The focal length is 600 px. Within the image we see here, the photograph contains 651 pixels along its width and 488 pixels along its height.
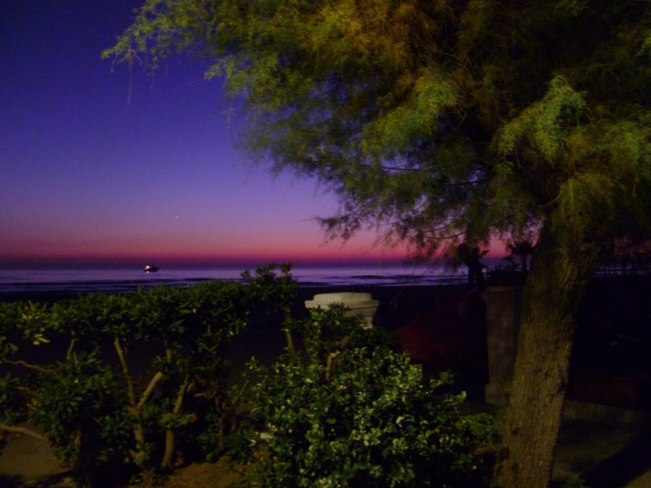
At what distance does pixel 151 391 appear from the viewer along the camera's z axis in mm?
4390

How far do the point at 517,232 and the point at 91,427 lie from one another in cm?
321

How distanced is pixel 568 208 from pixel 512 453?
1.70 m

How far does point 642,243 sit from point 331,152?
3.58 metres

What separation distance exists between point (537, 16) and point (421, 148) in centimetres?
124

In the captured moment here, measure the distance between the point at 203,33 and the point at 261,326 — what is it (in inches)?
493

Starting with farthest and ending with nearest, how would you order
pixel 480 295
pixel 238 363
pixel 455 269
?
pixel 238 363, pixel 480 295, pixel 455 269

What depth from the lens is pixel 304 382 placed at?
344 centimetres

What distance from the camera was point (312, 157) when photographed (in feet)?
15.1

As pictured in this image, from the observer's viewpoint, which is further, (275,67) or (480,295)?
(480,295)

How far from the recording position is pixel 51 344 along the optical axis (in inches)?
520

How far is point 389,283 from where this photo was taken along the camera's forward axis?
47.8 metres

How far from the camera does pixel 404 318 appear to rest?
1924cm

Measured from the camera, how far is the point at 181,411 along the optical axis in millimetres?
4551

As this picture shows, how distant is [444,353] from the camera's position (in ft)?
25.3

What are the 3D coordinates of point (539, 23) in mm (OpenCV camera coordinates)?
(1518, -1561, 4270)

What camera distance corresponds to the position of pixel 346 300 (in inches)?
213

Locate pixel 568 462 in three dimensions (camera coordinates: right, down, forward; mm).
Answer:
(2105, 1893, 5232)

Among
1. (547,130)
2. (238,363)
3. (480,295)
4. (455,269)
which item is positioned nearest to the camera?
(547,130)

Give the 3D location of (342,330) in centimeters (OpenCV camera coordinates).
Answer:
(13, 66, 458)

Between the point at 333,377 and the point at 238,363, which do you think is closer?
the point at 333,377

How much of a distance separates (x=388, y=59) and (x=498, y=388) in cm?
411

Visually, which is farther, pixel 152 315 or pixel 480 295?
pixel 480 295
